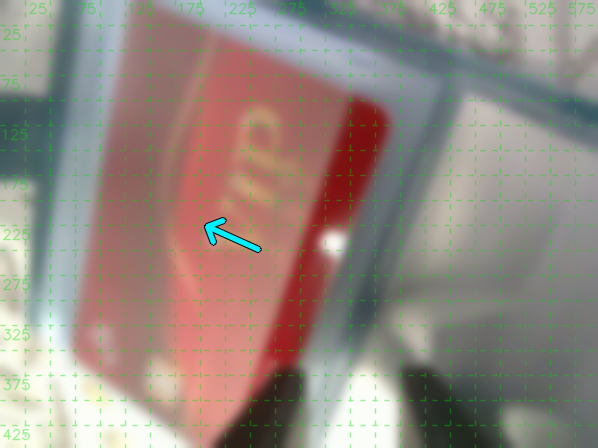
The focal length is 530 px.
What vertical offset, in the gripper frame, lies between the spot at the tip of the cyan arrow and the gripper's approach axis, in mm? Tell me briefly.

25 mm up relative to the gripper axis.

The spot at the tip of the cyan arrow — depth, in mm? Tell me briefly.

It's roughly 100 mm from the lens.

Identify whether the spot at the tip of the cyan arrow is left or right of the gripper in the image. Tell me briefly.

left

